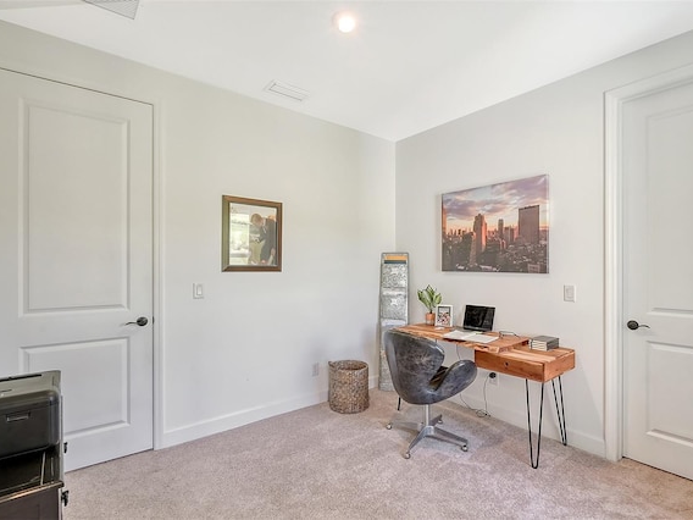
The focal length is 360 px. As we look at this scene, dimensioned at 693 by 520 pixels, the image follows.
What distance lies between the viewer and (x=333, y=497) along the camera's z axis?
2.07 meters

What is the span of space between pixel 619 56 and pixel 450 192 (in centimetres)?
153

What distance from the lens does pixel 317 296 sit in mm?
3508

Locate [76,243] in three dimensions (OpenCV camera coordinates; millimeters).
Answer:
(-1737, -106, 2411)

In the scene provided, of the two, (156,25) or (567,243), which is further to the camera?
(567,243)

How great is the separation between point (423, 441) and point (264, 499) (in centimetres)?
121

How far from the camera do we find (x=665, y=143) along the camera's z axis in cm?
224

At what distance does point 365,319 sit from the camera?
3853 mm

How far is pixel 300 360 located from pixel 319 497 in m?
1.39

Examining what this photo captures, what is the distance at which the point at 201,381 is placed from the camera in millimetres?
2851

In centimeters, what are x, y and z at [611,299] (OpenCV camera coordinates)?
(180, 27, 241)

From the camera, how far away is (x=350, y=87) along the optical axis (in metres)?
2.89

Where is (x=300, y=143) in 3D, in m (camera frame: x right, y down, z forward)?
(-0.42, -1.07, 3.38)

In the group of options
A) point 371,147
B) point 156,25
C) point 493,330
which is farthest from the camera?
point 371,147

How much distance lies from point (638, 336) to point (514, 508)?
1.39 metres

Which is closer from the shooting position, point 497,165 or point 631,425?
point 631,425

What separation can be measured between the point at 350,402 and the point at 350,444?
55cm

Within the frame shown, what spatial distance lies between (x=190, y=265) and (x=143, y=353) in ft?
2.27

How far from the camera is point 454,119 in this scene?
343 cm

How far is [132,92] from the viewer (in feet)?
8.49

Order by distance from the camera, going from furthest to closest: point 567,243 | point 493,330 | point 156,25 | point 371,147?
1. point 371,147
2. point 493,330
3. point 567,243
4. point 156,25

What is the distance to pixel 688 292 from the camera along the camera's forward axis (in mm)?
2157

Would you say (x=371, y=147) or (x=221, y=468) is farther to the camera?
(x=371, y=147)
